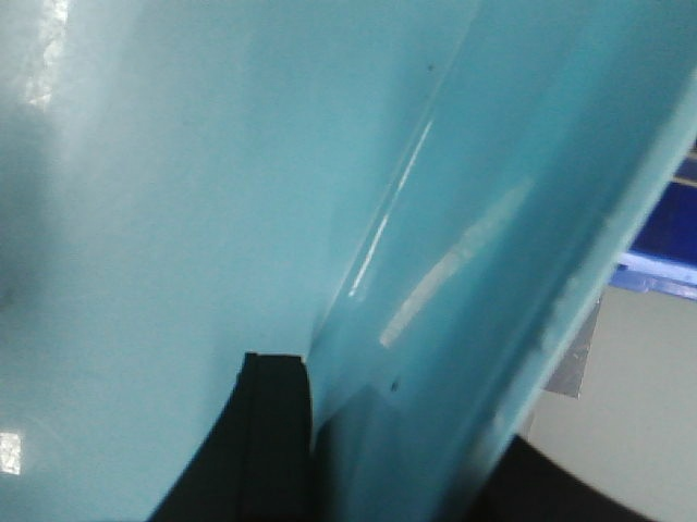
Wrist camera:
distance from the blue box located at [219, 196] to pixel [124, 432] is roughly 0.080 meters
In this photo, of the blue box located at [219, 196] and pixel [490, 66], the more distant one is the blue box located at [219, 196].
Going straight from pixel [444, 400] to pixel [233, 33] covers 0.107 meters.
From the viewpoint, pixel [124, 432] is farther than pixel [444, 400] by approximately 0.094 meters.
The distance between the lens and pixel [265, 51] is 0.140 meters.
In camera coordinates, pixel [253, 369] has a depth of 0.102 meters.
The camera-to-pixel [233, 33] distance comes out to 0.137 meters.
